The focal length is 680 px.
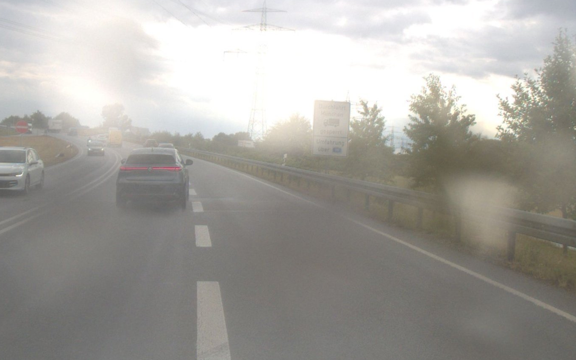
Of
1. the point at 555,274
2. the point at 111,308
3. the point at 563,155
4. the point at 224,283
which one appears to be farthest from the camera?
the point at 563,155

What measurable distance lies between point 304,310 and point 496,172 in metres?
13.5

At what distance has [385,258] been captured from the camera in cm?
1025

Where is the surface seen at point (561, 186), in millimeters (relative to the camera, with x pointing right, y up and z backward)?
(6919, -148, -17789)

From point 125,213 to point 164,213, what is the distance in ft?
2.97

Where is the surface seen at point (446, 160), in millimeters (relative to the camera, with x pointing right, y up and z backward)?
(6332, 773, -27715)

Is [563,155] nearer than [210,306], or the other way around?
[210,306]

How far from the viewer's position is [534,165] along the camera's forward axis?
1797 centimetres

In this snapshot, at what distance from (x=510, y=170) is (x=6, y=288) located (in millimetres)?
15143

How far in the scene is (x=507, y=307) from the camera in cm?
698

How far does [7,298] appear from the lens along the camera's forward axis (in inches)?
270

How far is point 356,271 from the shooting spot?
357 inches

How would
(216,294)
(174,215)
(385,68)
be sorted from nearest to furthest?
(216,294)
(174,215)
(385,68)

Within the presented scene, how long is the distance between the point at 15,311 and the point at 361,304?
3412 millimetres

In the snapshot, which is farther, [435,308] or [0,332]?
[435,308]

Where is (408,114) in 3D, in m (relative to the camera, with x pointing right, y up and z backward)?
(5.11, 2.66, -29.24)

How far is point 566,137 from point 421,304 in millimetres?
12462

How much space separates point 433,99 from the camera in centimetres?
2918

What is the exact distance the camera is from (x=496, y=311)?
6810mm

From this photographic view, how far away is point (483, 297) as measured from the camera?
7.49 metres

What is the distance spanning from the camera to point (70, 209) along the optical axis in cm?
1550

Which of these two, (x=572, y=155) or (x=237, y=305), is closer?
(x=237, y=305)

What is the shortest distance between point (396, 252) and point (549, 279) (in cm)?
241
